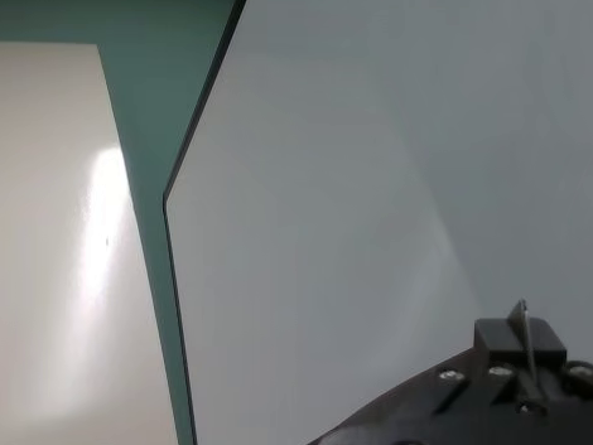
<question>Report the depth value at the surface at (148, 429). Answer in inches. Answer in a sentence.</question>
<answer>The camera sees the surface at (148, 429) at a depth of 49.4in.</answer>
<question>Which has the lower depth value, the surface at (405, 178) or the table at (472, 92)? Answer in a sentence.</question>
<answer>Between the surface at (405, 178) and the table at (472, 92), the lens is nearest to the table at (472, 92).</answer>
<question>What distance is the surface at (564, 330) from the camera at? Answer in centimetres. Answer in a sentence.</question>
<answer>Measured from the camera, the surface at (564, 330) is 29.7cm away.</answer>
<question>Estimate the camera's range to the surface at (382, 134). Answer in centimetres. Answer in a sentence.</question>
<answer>The surface at (382, 134) is at a depth of 42.9cm.</answer>
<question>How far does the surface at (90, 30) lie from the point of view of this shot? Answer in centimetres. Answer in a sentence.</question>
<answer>The camera sees the surface at (90, 30) at a depth of 188.7cm.</answer>
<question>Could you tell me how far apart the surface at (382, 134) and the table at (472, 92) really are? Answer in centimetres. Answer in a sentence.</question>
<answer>Measured in 3D, the distance from the surface at (382, 134) to the table at (472, 92) is 9.0cm.</answer>
